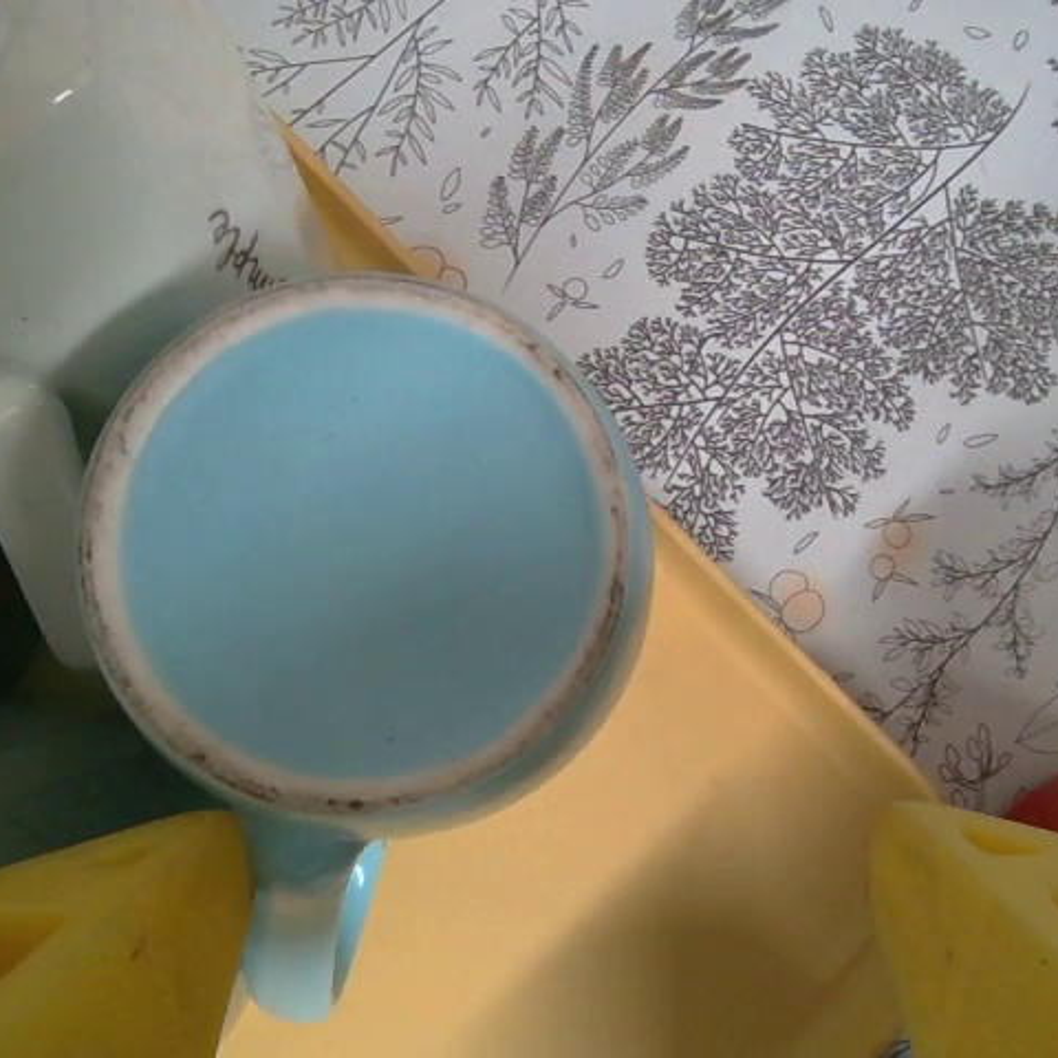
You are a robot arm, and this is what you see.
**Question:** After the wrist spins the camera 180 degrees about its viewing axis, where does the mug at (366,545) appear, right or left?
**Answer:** right

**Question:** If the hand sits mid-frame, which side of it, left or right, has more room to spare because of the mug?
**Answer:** right

